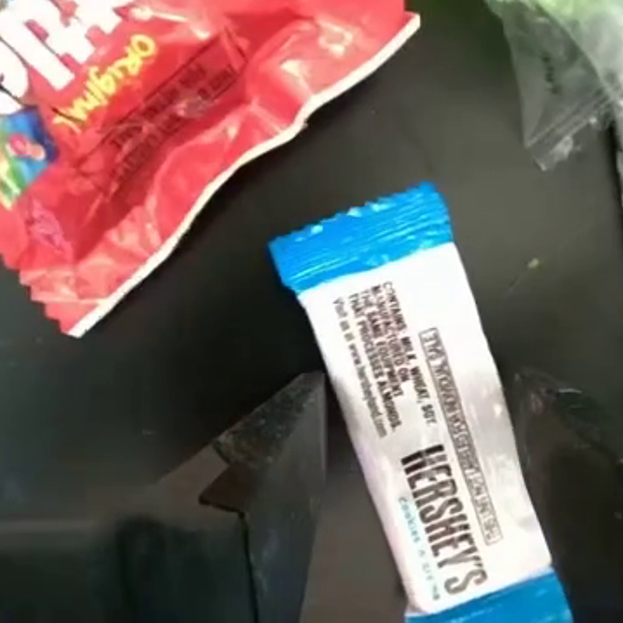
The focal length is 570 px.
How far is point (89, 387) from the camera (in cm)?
10.8
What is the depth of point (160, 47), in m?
0.09
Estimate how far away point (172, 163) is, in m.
0.10
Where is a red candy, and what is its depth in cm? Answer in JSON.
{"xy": [72, 120], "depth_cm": 9.2}
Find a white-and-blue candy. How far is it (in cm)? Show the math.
Pixel: (408, 370)
Opposite edges: (354, 449), (506, 400)
Apparent size = √((506 − 354)² + (449 − 400)²) = 160 px
Real size ≈ 3.0 cm
Distance from the camera = focal length × real size / apparent size = 570 × 3.0 / 160 = 10.7 cm
